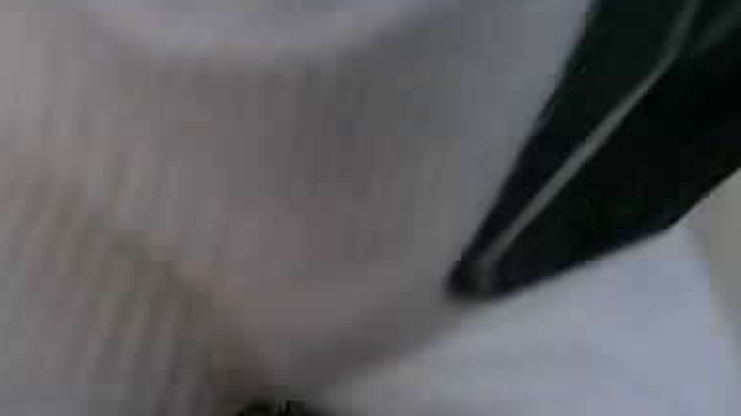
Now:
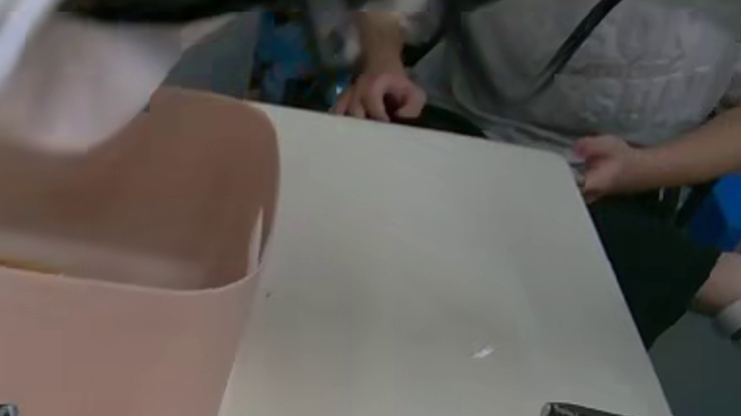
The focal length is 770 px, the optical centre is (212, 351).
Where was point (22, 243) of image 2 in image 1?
out of view
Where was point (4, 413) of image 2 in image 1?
on the gripper
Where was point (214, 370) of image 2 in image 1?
out of view
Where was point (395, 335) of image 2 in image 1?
out of view
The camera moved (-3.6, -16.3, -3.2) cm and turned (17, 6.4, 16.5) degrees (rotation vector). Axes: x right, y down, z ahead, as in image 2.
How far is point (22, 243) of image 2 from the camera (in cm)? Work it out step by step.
Same point in image 1: out of view, so can't triangulate
Depth by eye ≈ 40.8 cm
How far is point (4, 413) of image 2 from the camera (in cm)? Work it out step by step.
Same point in image 1: it moves with the camera, so can't triangulate
Depth by eye ≈ 9.7 cm
